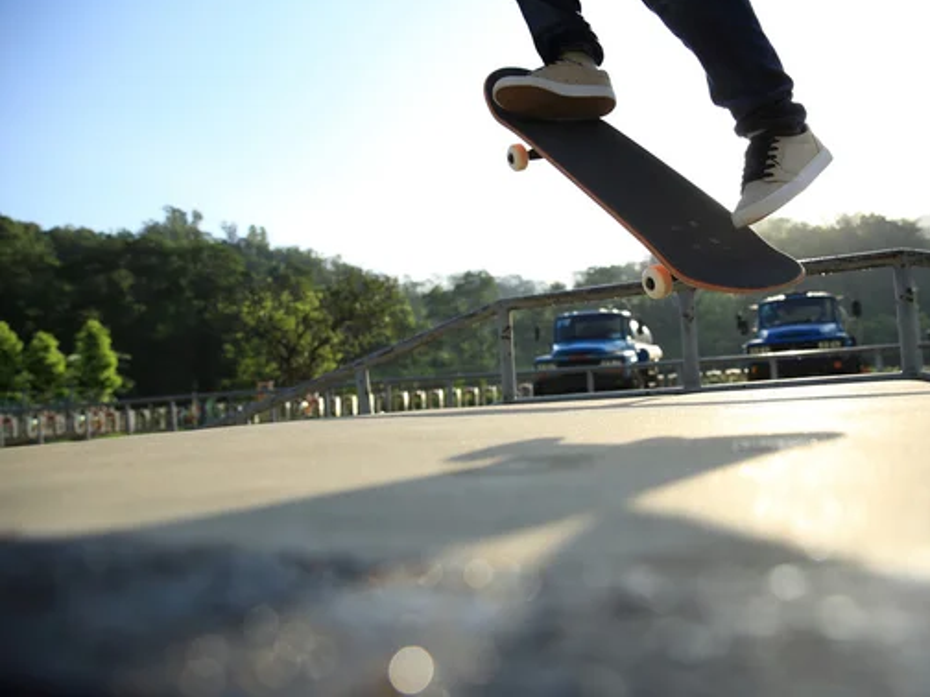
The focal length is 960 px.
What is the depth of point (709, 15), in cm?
170.1
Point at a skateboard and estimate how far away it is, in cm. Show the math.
Position in the image: (650, 205)
Edges: (484, 91), (783, 286)
Span in the image = √((783 - 484)² + (286 - 91)²) = 357 px
Real span ≈ 72.2 cm
Distance = focal length · real span / span in the image = 960 · 72.2 / 357 = 194.2 cm
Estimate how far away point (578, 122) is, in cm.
214.3
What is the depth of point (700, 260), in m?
1.84
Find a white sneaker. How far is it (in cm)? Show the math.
Position in the image: (558, 93)
Edges: (493, 93), (613, 91)
Span in the image = √((613 - 493)² + (93 - 91)²) = 120 px
Real span ≈ 25.2 cm
Distance = focal length · real span / span in the image = 960 · 25.2 / 120 = 201.6 cm
